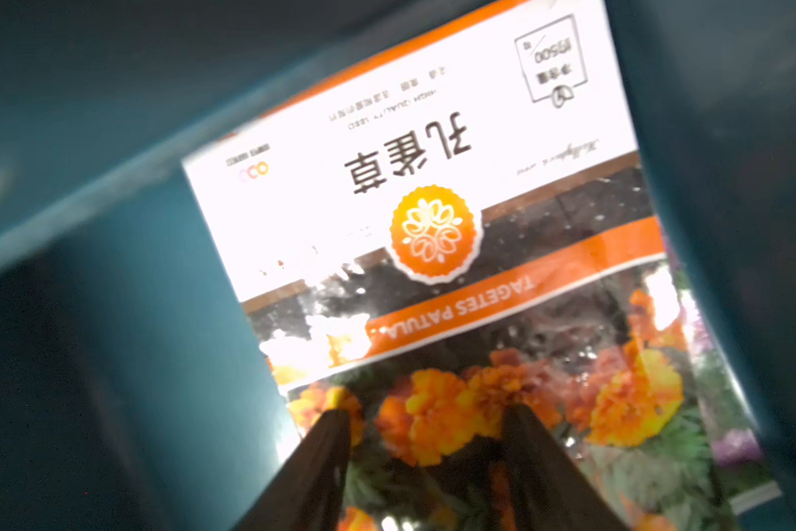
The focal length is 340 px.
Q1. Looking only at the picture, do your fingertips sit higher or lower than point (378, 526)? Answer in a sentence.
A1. The fingertips are higher in the picture.

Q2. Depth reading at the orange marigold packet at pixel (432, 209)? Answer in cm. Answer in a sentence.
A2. In this image, the depth of the orange marigold packet at pixel (432, 209) is roughly 9.1 cm.

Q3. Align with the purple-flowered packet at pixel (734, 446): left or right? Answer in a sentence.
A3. The purple-flowered packet at pixel (734, 446) lies to the gripper's right.

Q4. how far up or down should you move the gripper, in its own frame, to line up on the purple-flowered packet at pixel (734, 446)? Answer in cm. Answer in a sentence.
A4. The gripper-frame vertical offset from the gripper line to the purple-flowered packet at pixel (734, 446) comes out to 0.3 cm down.

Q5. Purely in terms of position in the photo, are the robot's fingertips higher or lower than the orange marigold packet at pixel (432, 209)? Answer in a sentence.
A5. In the photo, the robot's fingertips appear lower than the orange marigold packet at pixel (432, 209).

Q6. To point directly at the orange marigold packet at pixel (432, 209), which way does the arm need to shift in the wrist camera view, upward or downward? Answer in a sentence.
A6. For the jaws to point directly at the orange marigold packet at pixel (432, 209), the camera frame direction is up.

